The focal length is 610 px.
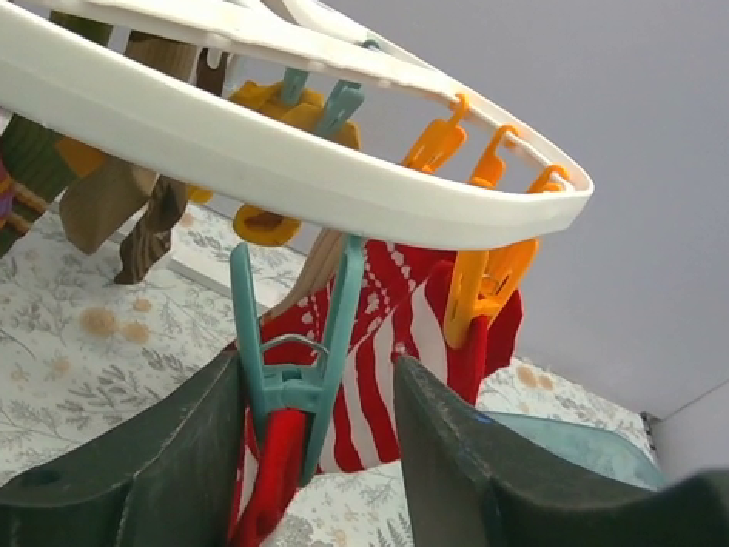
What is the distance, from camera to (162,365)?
633 mm

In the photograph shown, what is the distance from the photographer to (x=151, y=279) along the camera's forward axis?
698mm

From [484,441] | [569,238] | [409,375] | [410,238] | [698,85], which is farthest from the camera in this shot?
[569,238]

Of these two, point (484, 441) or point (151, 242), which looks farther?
point (151, 242)

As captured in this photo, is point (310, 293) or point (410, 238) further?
point (310, 293)

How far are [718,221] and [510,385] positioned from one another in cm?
35.4

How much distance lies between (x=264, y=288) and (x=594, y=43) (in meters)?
0.472

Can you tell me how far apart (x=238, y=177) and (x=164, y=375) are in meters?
0.546

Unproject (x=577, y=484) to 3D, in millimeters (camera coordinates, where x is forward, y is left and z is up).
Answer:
(73, -25, -25)

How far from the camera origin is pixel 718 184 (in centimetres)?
77.4

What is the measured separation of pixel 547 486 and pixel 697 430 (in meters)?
1.094

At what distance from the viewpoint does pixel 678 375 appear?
1.003m

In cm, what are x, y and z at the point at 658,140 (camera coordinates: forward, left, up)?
(74.3, -34.8, 15.7)

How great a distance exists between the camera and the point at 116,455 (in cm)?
8.0

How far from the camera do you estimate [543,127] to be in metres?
0.742

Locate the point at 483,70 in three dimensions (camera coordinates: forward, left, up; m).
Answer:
(0.703, -0.133, 0.230)

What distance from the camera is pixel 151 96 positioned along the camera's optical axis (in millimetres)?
116

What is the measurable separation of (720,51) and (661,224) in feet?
0.734

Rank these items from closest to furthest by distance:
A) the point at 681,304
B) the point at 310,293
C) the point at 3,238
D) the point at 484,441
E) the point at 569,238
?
the point at 484,441 → the point at 310,293 → the point at 3,238 → the point at 569,238 → the point at 681,304

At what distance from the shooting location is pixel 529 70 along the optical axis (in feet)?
2.298

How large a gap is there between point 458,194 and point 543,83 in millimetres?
611

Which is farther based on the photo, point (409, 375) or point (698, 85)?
point (698, 85)

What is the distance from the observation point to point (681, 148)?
0.749 meters
